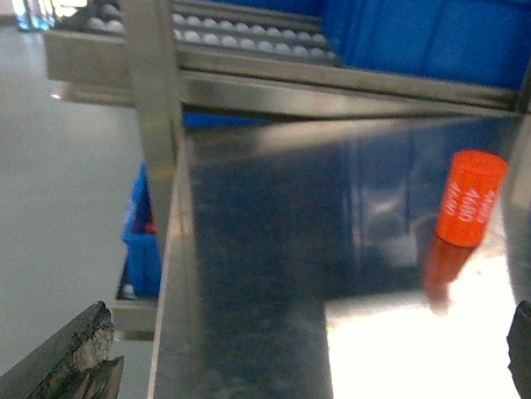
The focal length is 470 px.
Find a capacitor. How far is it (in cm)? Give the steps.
Position in the image: (468, 198)
Endpoints: (453, 244), (484, 151)
Apparent span = √((484 − 453)² + (244 − 151)²) = 98 px
Physical span ≈ 9.4 cm
Depth = focal length × physical span / apparent span = 470 × 9.4 / 98 = 45.1 cm
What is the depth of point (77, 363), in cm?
8.3
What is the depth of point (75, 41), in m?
0.671
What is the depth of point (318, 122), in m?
0.737
